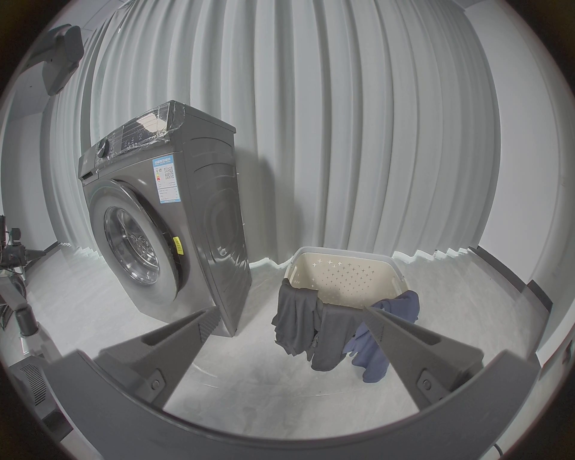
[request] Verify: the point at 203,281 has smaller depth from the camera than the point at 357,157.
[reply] Yes
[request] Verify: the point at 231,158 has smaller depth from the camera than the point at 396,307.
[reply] No
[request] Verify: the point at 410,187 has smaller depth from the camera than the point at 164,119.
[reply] No
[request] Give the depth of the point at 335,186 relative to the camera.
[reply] Roughly 887 mm
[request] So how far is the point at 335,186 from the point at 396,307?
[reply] Roughly 726 mm
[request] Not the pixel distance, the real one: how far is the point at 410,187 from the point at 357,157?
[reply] Roughly 405 mm
